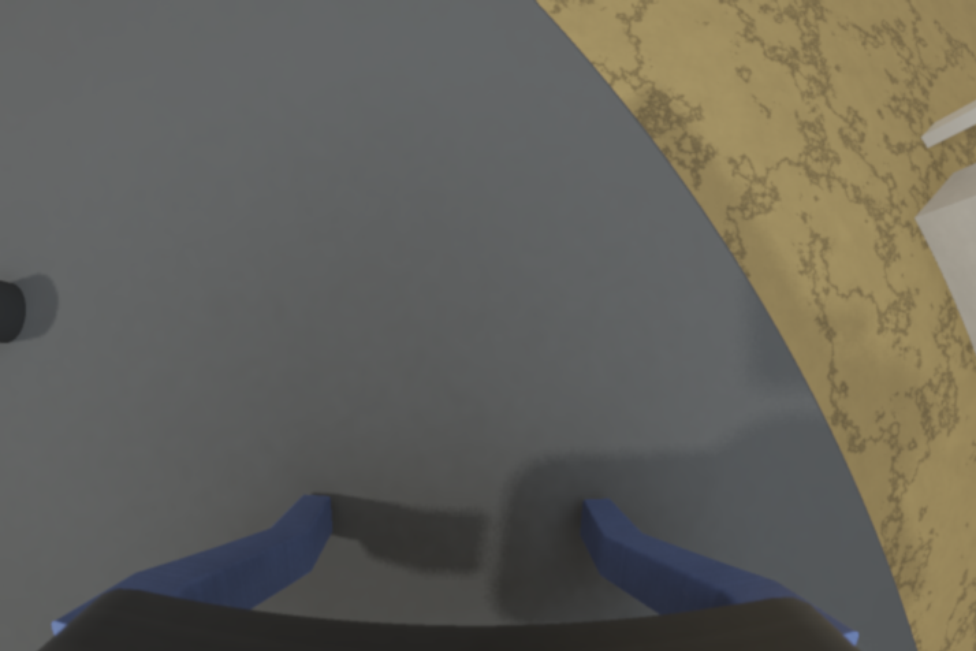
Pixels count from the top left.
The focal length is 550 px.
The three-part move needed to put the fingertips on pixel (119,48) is 4.8 inches left, 5.9 inches up and 0.9 inches forward.
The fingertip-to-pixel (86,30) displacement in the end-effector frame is 5.6 inches left, 6.4 inches up and 0.9 inches forward.
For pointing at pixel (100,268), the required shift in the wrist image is up.
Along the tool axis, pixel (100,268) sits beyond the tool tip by 0.4 inches.
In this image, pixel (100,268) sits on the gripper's left.
